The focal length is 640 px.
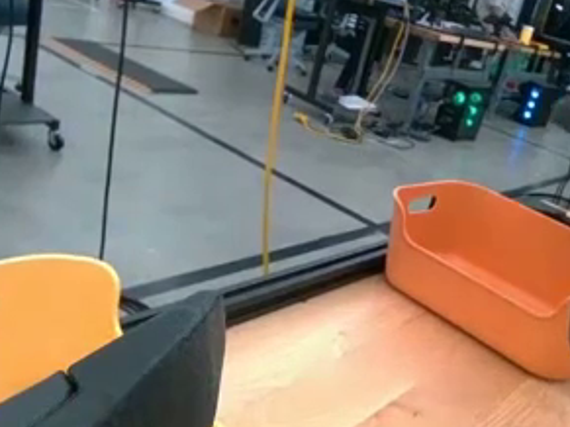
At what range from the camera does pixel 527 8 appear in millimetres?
3924

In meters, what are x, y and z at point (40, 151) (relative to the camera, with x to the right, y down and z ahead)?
(-0.924, -0.237, 2.486)

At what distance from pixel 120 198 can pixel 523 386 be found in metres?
1.978

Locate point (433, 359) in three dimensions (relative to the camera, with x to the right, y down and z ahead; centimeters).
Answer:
(10.5, 10.2, 43.9)

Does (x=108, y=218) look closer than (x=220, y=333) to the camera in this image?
No

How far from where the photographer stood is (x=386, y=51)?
151.60 inches

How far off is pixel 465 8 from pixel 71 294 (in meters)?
3.903

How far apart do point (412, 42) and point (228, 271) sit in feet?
7.932

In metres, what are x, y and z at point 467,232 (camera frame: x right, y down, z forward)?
(0.181, 0.018, 0.617)

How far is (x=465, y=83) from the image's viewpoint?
3959mm

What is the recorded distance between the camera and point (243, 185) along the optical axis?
2628 millimetres

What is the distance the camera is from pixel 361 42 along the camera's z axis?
3.817m

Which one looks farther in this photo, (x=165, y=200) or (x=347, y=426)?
(x=165, y=200)

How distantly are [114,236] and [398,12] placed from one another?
227.2 centimetres

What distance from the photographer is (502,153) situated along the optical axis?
402.9 cm

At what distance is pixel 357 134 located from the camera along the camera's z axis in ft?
12.288

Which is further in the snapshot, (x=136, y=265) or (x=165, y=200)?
(x=165, y=200)

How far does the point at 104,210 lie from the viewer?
6.723ft

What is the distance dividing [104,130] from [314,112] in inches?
55.34

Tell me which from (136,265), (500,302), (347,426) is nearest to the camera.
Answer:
(347,426)

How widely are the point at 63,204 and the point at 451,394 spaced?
6.306 ft

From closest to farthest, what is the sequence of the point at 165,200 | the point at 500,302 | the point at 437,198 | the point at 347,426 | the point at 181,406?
1. the point at 181,406
2. the point at 347,426
3. the point at 500,302
4. the point at 437,198
5. the point at 165,200

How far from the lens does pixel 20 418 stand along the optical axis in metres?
0.066
